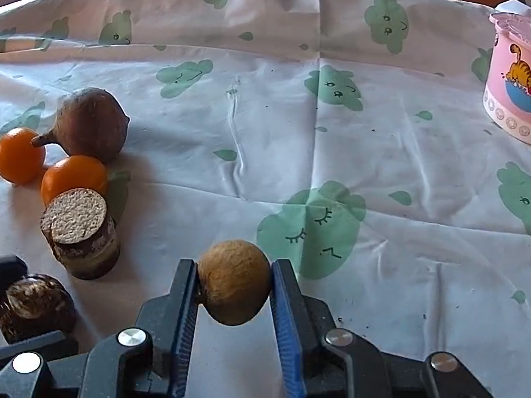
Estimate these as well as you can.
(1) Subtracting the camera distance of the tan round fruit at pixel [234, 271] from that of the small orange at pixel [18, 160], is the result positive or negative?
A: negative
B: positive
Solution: B: positive
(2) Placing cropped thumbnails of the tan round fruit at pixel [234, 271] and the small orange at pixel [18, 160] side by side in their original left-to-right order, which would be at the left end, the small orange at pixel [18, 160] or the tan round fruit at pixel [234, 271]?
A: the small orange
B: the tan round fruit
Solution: A: the small orange
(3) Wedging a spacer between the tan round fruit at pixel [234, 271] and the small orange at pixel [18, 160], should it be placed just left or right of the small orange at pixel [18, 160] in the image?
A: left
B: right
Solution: B: right
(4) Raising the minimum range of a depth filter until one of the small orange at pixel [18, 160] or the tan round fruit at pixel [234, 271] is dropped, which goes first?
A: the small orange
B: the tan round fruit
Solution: B: the tan round fruit
